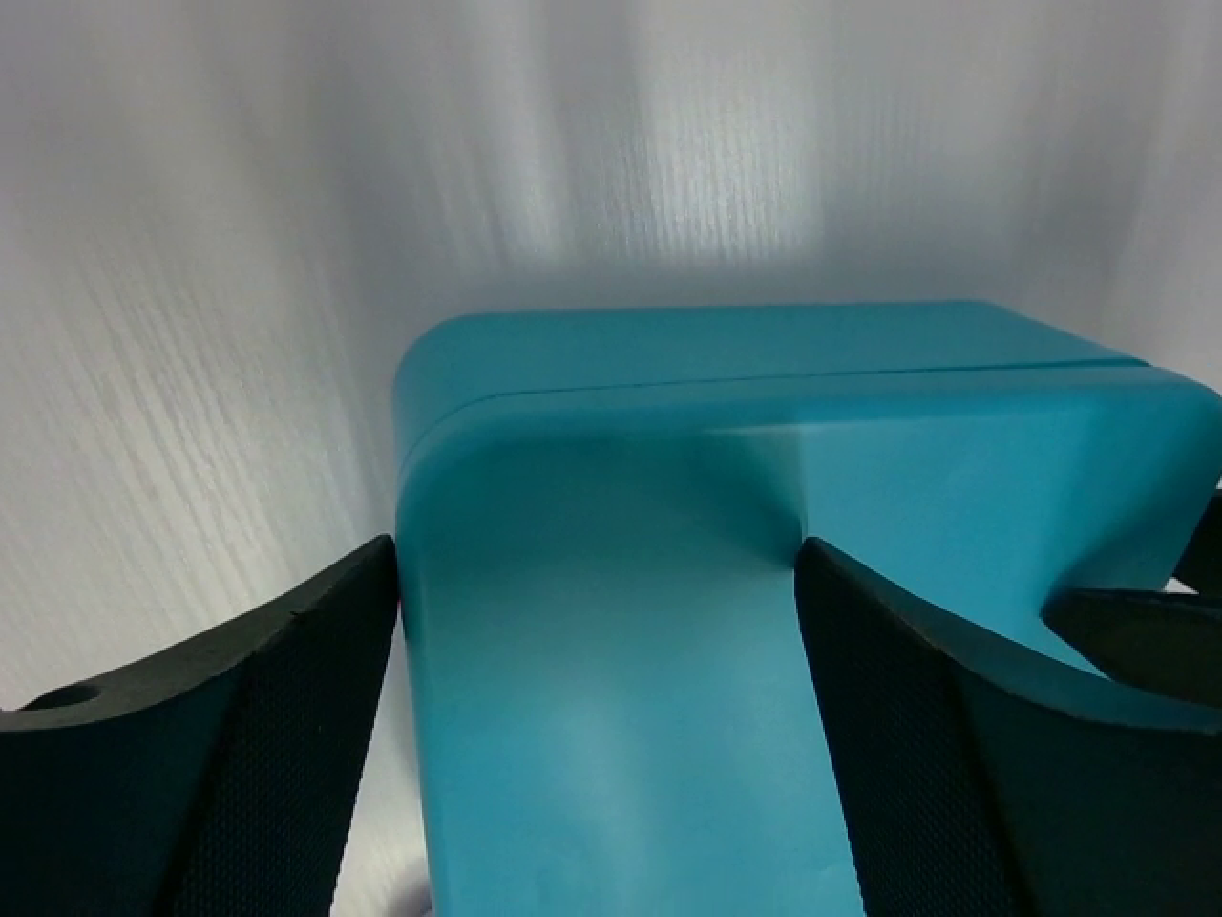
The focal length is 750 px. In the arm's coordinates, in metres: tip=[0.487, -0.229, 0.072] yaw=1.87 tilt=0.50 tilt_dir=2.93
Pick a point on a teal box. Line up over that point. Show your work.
Teal box: pixel (617, 476)
Going straight down, the gripper lands at: (596, 554)
Error right in the picture ≈ 0.001 m
Error up in the picture ≈ 0.023 m
Picture right, in the arm's axes = (cos(yaw), sin(yaw)) = (cos(1.87), sin(1.87)) = (-0.295, 0.956)
Picture up, in the arm's axes = (-sin(yaw), cos(yaw)) = (-0.956, -0.295)
Move = error right * picture right + error up * picture up = 0.001 * (-0.295, 0.956) + 0.023 * (-0.956, -0.295) = (-0.022, -0.006) m
Goal = tip + move = (0.487, -0.229) + (-0.022, -0.006) = (0.465, -0.235) m
Length of the move = sqrt((-0.022)^2 + (-0.006)^2) = 0.023 m
Lined up to begin with (within 0.02 m)? 0.023 >= 0.02, so no
